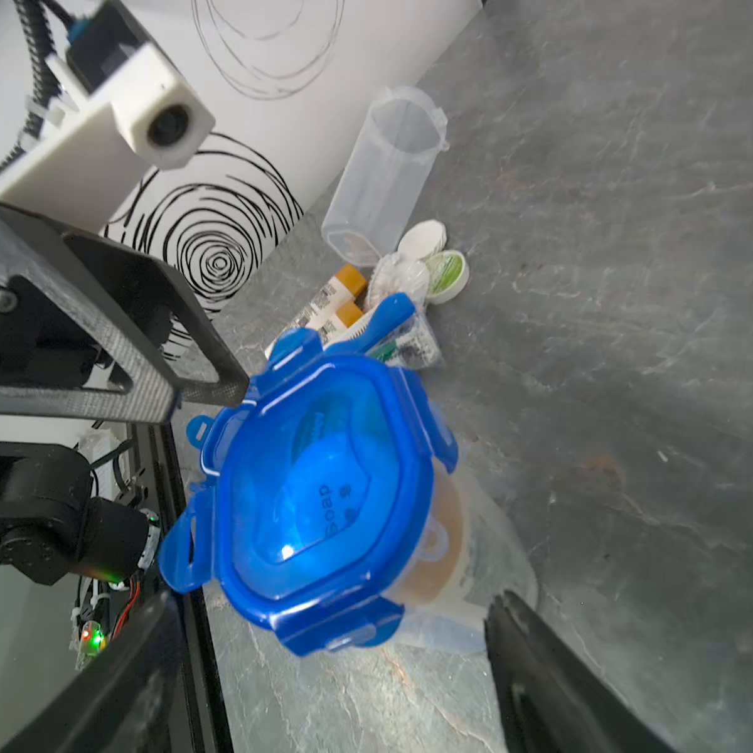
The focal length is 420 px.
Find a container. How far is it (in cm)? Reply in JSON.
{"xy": [401, 139], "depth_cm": 41.9}
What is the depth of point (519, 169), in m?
0.363
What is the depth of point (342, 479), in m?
0.126
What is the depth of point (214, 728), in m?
0.279
